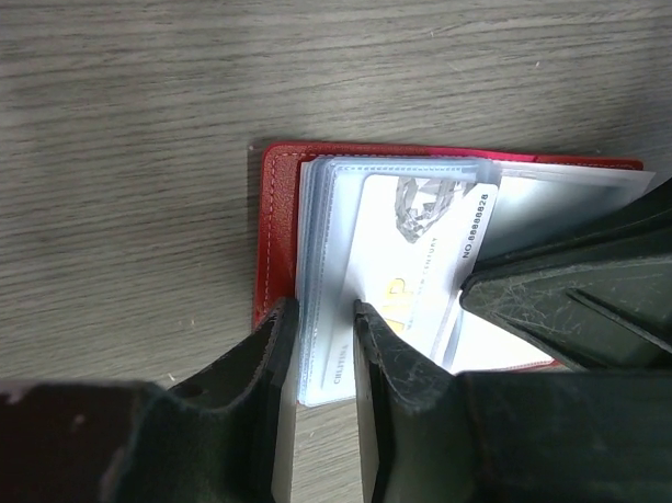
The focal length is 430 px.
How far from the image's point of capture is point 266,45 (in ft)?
0.395

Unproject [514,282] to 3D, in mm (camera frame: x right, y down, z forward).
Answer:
(63, 11, 151)

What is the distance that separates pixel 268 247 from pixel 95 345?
64mm

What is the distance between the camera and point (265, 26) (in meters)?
0.118

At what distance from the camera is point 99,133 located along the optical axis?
0.114 meters

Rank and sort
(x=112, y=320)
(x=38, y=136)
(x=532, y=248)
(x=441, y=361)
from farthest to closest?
(x=441, y=361) → (x=532, y=248) → (x=112, y=320) → (x=38, y=136)

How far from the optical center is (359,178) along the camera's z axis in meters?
0.129

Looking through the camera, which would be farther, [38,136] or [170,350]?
[170,350]

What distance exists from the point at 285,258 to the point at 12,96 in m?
0.083

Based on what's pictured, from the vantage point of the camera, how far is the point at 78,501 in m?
0.028

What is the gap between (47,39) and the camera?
10.3cm

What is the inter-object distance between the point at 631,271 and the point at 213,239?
136mm

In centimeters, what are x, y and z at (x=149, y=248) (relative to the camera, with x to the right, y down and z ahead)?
(-5.7, -0.1, 13.1)

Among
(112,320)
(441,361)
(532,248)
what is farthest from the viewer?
(441,361)

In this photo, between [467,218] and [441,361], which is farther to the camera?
[441,361]

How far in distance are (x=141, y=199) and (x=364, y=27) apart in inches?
3.26

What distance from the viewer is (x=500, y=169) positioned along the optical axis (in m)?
0.154

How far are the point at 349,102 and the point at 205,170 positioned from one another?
0.160 feet

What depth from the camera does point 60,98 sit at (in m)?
0.108

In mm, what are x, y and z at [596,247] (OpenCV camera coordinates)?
(89, -1, 145)

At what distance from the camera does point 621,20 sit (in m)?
0.159

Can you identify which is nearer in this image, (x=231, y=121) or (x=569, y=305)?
(x=231, y=121)
